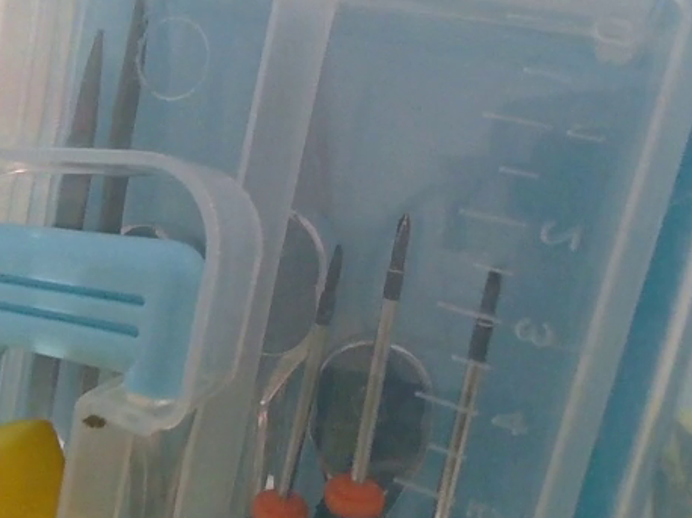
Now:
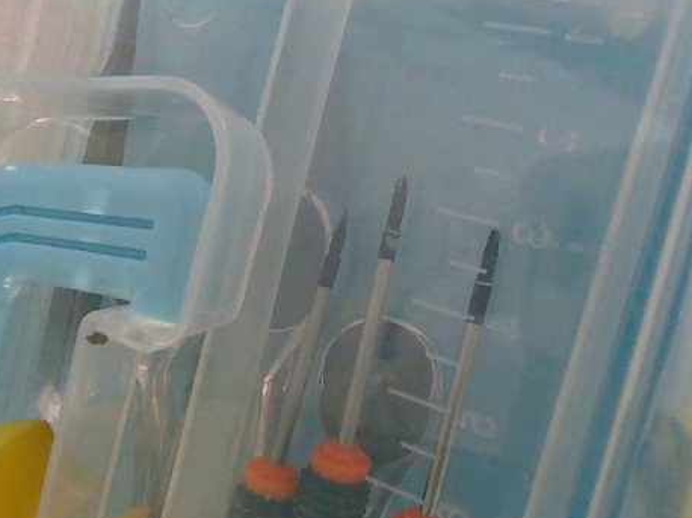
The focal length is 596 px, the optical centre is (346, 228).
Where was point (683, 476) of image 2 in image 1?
on the gripper
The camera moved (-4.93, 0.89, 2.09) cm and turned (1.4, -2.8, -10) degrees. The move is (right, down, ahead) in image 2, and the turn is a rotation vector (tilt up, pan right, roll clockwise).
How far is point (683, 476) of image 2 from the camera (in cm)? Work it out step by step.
Match in image 1: it moves with the camera, so can't triangulate
Depth by eye ≈ 8.9 cm
